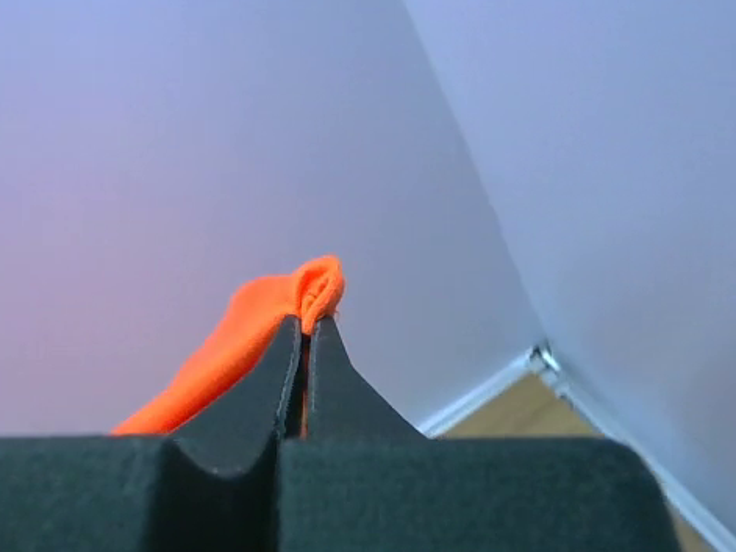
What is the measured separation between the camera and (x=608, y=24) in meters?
0.347

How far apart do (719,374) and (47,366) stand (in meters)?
0.593

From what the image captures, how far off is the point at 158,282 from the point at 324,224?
175mm

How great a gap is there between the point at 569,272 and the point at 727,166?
0.298 metres

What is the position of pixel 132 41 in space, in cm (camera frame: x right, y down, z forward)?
(-19.0, -18.8, 47.3)

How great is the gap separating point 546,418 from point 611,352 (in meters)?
0.152

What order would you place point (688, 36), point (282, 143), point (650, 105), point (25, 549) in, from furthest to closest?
point (282, 143) > point (650, 105) > point (688, 36) > point (25, 549)

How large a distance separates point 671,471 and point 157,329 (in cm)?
58.1

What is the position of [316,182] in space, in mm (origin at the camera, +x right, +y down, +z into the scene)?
(-51, -93, 602)

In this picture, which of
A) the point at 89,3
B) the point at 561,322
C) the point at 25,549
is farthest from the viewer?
the point at 561,322

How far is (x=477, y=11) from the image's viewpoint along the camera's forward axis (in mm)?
455

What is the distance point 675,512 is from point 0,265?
2.274 ft

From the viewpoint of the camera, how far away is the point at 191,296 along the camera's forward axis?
0.614 meters

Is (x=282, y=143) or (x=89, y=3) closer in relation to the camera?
(x=89, y=3)

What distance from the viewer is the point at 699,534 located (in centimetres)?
62.0

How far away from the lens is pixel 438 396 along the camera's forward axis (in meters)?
0.834

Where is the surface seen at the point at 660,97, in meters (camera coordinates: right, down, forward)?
(0.164, -0.100, 0.347)

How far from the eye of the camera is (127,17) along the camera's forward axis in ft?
1.521

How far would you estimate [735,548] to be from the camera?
60.1 cm

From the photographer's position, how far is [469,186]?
2.218 ft

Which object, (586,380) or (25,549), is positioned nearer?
(25,549)

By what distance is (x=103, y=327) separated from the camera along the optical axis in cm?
59.3
